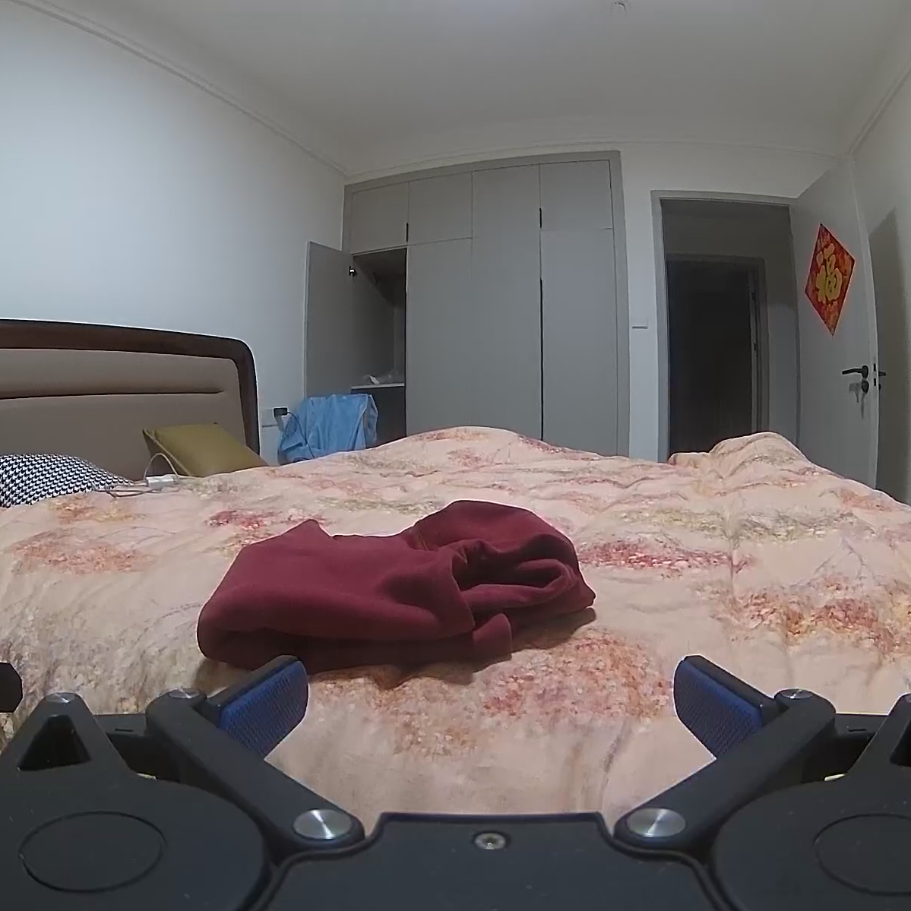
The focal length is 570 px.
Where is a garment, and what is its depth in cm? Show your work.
Location: (333, 423)
Edges: (281, 433), (376, 416)
Span in pixels = √((376 - 281)² + (433 - 416)²) = 97 px
Real span ≈ 51.7 cm
Distance = focal length × real span / span in pixels = 570 × 51.7 / 97 = 303.8 cm
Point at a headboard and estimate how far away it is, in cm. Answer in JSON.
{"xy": [26, 389], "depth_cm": 123.9}
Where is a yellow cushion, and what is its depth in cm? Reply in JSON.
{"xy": [199, 450], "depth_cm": 176.8}
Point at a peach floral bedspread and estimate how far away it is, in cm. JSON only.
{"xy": [739, 553], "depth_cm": 60.8}
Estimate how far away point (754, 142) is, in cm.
245.8
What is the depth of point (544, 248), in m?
2.928
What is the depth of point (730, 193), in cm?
259.6
